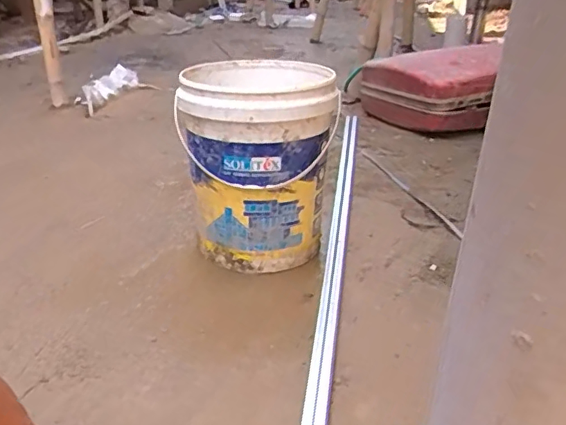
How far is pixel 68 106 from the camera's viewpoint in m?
2.178

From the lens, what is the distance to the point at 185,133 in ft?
3.349

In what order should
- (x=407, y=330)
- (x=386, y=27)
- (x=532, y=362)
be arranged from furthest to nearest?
(x=386, y=27) → (x=407, y=330) → (x=532, y=362)

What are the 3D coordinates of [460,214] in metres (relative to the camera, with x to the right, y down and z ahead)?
(0.417, 0.005, 1.310)

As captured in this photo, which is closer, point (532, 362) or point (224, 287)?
point (532, 362)

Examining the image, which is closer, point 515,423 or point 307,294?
point 515,423

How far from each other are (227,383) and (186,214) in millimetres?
595

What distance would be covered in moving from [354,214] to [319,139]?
387 millimetres

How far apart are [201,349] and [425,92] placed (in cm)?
129.7

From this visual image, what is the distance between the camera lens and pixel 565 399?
120 millimetres

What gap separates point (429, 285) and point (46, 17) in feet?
6.082

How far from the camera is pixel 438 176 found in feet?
5.126

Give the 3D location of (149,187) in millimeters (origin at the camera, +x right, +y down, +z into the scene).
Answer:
(-370, -69, 1494)

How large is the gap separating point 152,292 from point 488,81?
1.335m

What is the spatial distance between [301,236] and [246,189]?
0.170 meters

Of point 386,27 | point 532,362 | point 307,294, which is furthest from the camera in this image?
point 386,27

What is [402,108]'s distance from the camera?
201.2 centimetres

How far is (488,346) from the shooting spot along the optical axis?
0.132 metres

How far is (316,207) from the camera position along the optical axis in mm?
1097

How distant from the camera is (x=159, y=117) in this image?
2058 mm

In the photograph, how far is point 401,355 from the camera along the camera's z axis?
2.818 ft

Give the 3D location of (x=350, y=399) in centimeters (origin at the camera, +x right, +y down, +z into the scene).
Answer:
(9.5, 26.4, 77.7)

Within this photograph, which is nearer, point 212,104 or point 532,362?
point 532,362
